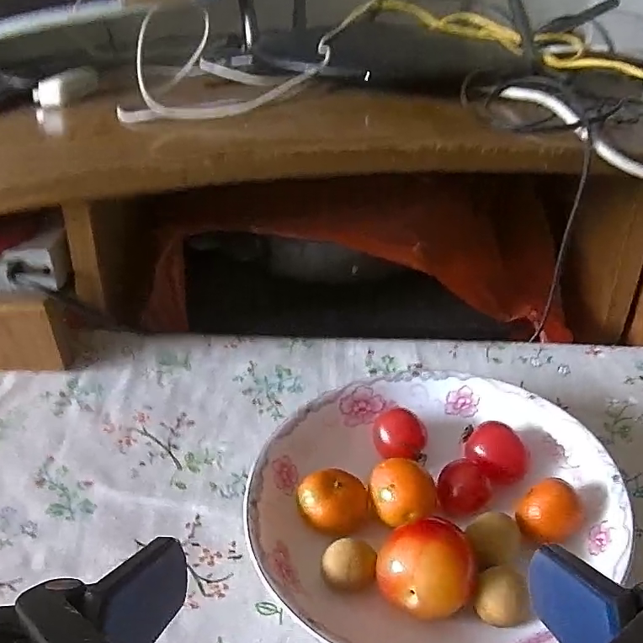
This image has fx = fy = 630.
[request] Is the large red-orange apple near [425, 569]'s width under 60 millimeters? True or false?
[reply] true
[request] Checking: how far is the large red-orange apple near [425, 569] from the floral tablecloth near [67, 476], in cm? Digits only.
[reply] 21.3
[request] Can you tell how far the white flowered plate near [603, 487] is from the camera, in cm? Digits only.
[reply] 30.1
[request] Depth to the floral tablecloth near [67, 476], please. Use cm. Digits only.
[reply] 33.3
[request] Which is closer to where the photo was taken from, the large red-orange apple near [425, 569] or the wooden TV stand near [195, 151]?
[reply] large red-orange apple
